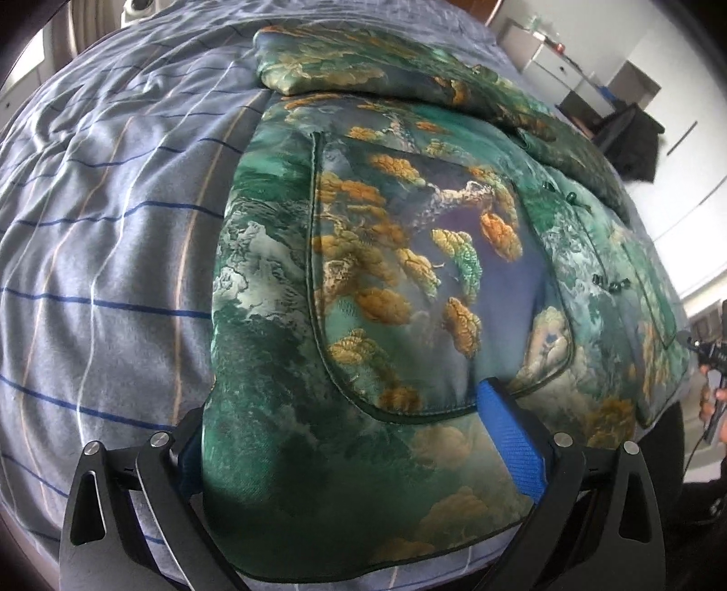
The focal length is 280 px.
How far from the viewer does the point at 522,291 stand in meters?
0.120

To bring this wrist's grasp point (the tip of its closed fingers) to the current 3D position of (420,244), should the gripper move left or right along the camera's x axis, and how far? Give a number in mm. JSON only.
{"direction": "right", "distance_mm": 25}

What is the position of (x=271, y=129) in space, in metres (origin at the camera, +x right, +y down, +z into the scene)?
(-0.048, -0.092, 0.124)

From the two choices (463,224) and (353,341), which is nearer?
(353,341)

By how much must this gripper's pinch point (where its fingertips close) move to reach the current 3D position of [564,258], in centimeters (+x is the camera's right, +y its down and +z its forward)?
(12.8, -6.3, 1.1)

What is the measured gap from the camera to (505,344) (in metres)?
0.110

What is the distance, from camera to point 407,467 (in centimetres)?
8.2

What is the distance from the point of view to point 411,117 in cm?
16.7

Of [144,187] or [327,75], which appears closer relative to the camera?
[144,187]

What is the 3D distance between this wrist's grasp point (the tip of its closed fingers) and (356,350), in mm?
47

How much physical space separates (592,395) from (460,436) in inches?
3.39

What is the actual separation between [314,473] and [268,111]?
189mm

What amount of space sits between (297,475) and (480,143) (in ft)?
0.749

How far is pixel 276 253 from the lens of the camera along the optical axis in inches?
3.55

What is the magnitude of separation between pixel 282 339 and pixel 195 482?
52mm

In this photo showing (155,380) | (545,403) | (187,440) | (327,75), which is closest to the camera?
(187,440)

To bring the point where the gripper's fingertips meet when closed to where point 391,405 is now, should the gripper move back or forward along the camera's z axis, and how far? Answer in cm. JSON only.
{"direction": "back", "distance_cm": 4.4}

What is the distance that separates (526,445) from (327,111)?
18.9cm

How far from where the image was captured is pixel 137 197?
0.342ft

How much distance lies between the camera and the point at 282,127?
0.411 feet

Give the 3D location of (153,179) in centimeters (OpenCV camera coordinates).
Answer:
(-10.9, -6.5, 10.8)

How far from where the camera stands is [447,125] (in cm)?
17.7

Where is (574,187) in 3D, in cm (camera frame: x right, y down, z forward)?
(22.0, -12.0, 21.0)

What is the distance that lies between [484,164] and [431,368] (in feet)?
0.463

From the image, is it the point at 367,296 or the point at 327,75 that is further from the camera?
the point at 327,75

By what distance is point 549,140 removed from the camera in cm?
22.7

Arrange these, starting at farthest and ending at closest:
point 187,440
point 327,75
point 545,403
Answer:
point 327,75, point 545,403, point 187,440
